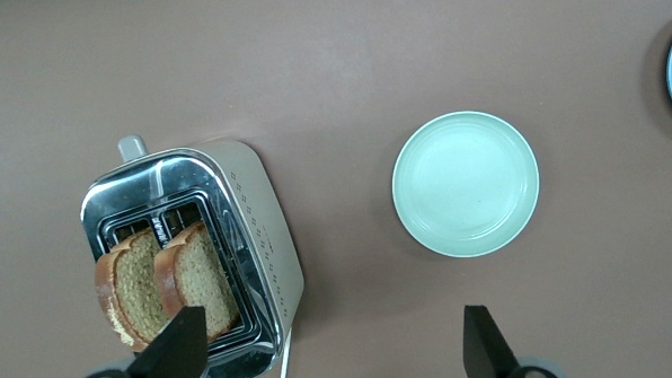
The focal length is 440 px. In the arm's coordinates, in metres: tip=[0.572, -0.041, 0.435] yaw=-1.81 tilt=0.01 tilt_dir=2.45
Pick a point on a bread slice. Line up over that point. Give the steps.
Bread slice: pixel (192, 279)
Going straight down, the gripper lands at: (359, 161)
Gap right in the image: about -0.153 m
Gap up in the image: about -0.081 m
Image right, in the arm's axes = (cos(yaw), sin(yaw)) = (cos(-1.81), sin(-1.81)) = (-0.237, -0.972)
Image up, in the arm's axes = (-sin(yaw), cos(yaw)) = (0.972, -0.237)
Move = gap right * image right + gap up * image up = -0.153 * (-0.237, -0.972) + (-0.081) * (0.972, -0.237) = (-0.042, 0.168) m
Goal = tip + move = (0.572, -0.041) + (-0.042, 0.168) = (0.530, 0.127) m
Distance to move = sqrt((-0.042)^2 + 0.168^2) = 0.173 m
Lined up before moving (within 0.02 m)? 0.173 >= 0.02, so no
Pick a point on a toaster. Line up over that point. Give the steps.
Toaster: pixel (214, 183)
Going straight down, the gripper lands at: (359, 161)
Gap right in the image: about -0.137 m
Gap up in the image: about 0.005 m, after correcting for the viewing angle (in raw pixels, the point is below the landing spot)
Image right, in the arm's axes = (cos(yaw), sin(yaw)) = (cos(-1.81), sin(-1.81)) = (-0.237, -0.972)
Image up, in the arm's axes = (-sin(yaw), cos(yaw)) = (0.972, -0.237)
Move = gap right * image right + gap up * image up = -0.137 * (-0.237, -0.972) + 0.005 * (0.972, -0.237) = (0.037, 0.132) m
Goal = tip + move = (0.572, -0.041) + (0.037, 0.132) = (0.609, 0.091) m
Distance to move = sqrt(0.037^2 + 0.132^2) = 0.137 m
Lined up before moving (within 0.02 m)? 0.137 >= 0.02, so no
